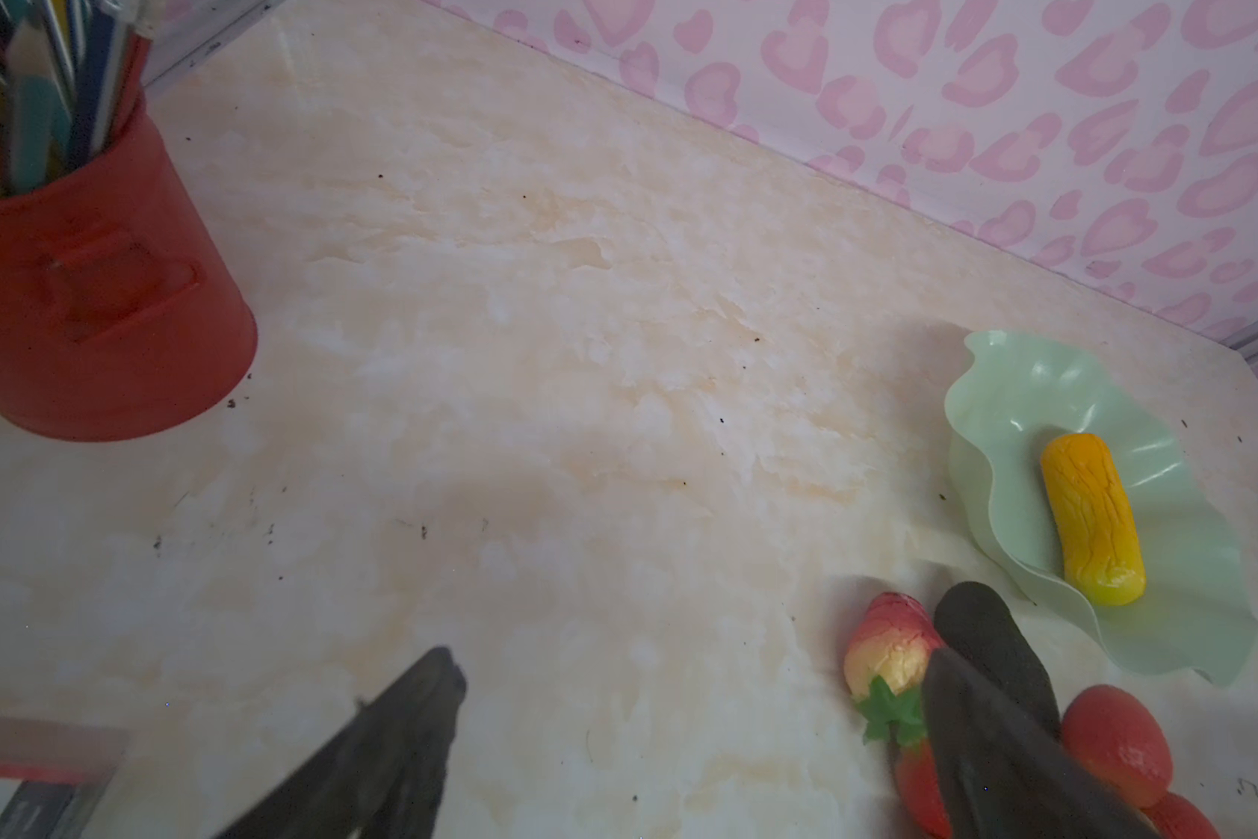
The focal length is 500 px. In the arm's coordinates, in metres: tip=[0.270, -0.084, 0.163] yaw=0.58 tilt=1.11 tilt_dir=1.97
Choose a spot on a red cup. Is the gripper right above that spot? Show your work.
Red cup: at (118, 314)
Spot straight below the gripper: (554, 731)
Gap right in the image ≈ -0.174 m
Gap up in the image ≈ 0.109 m
Image right, in the arm's axes = (cos(yaw), sin(yaw)) = (cos(0.58), sin(0.58)) = (0.836, 0.548)
Image up, in the arm's axes = (-sin(yaw), cos(yaw)) = (-0.548, 0.836)
Move = gap right × image right + gap up × image up = -0.174 × (0.836, 0.548) + 0.109 × (-0.548, 0.836) = (-0.205, -0.004) m
New position = tip + move = (0.270, -0.084) + (-0.205, -0.004) = (0.065, -0.088) m
Distance to move = √((-0.205)² + (-0.004)²) = 0.205 m
Lined up (within 0.02 m)? 0.205 ≥ 0.02, so no
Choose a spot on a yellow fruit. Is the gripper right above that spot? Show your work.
Yellow fruit: at (1089, 504)
Spot straight below the gripper: (554, 731)
Gap right in the image ≈ 0.335 m
Gap up in the image ≈ 0.122 m
Image right, in the arm's axes = (cos(yaw), sin(yaw)) = (cos(0.58), sin(0.58)) = (0.836, 0.548)
Image up, in the arm's axes = (-sin(yaw), cos(yaw)) = (-0.548, 0.836)
Move = gap right × image right + gap up × image up = 0.335 × (0.836, 0.548) + 0.122 × (-0.548, 0.836) = (0.213, 0.286) m
New position = tip + move = (0.270, -0.084) + (0.213, 0.286) = (0.483, 0.202) m
Distance to move = √(0.213² + 0.286²) = 0.357 m
Lined up (within 0.02 m)? 0.357 ≥ 0.02, so no
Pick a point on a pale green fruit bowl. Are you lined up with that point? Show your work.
Pale green fruit bowl: at (1035, 392)
Spot straight below the gripper: (554, 731)
Gap right in the image ≈ 0.337 m
Gap up in the image ≈ 0.212 m
Image right, in the arm's axes = (cos(yaw), sin(yaw)) = (cos(0.58), sin(0.58)) = (0.836, 0.548)
Image up, in the arm's axes = (-sin(yaw), cos(yaw)) = (-0.548, 0.836)
Move = gap right × image right + gap up × image up = 0.337 × (0.836, 0.548) + 0.212 × (-0.548, 0.836) = (0.166, 0.362) m
New position = tip + move = (0.270, -0.084) + (0.166, 0.362) = (0.436, 0.278) m
Distance to move = √(0.166² + 0.362²) = 0.398 m
Lined up (within 0.02 m)? 0.398 ≥ 0.02, so no
